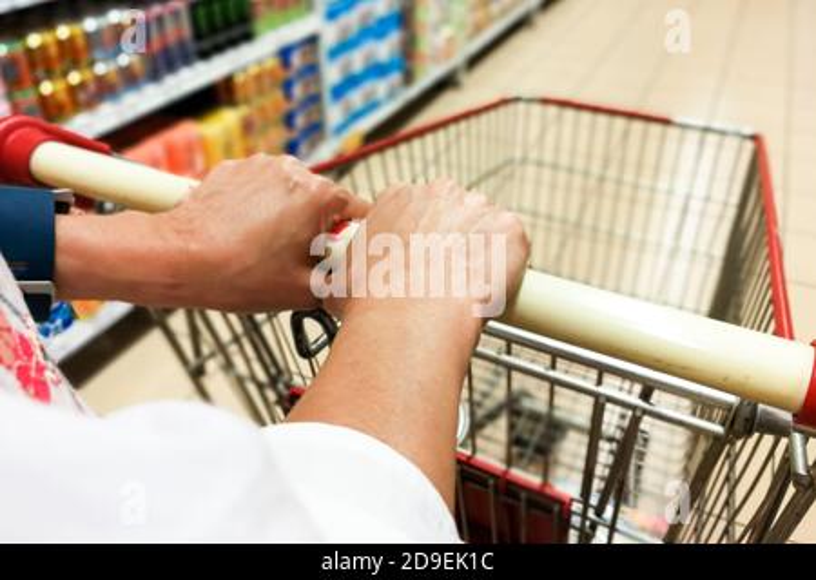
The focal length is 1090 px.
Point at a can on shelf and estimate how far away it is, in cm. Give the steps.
Pixel: (42, 55)
Edges: (38, 31), (48, 78)
Span in the image = sqrt((48 - 38)^2 + (78 - 31)^2) = 48 px
True span ≈ 11.5 cm
Depth = focal length * true span / span in the image = 1090 * 11.5 / 48 = 261.1 cm
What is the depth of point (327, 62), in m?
3.770
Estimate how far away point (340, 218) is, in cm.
144.7
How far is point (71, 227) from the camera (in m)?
1.443
